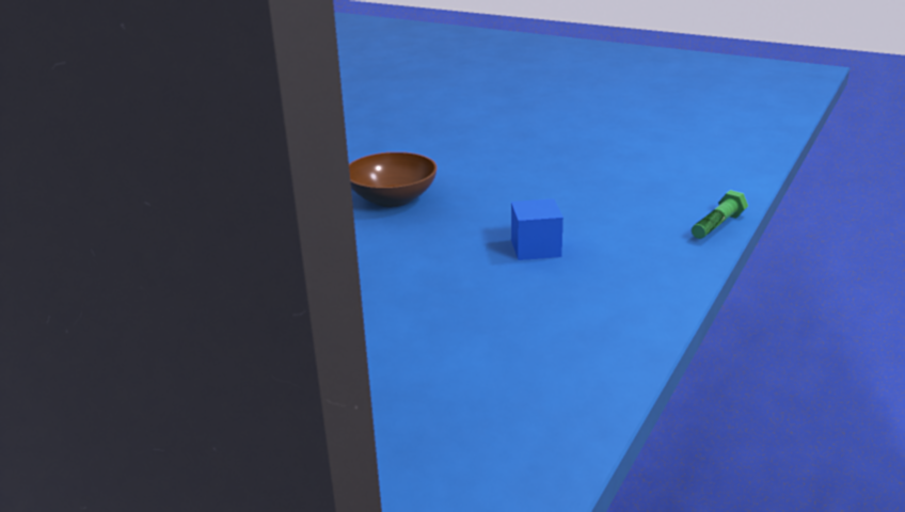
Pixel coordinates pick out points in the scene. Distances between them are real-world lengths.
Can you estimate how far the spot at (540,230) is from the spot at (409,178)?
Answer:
22.2cm
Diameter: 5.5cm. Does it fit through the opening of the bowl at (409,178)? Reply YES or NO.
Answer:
YES
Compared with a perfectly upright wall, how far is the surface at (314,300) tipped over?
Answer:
0 degrees
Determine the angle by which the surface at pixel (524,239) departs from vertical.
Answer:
0 degrees
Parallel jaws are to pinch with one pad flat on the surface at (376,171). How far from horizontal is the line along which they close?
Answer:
38 degrees
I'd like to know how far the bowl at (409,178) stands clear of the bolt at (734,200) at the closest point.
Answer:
27.3cm
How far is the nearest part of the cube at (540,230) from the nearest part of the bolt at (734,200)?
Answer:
13.1cm
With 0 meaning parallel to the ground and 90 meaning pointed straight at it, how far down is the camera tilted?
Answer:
29 degrees
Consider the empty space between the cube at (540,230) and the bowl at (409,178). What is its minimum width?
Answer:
11.4cm
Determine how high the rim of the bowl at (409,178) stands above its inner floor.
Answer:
3.1cm
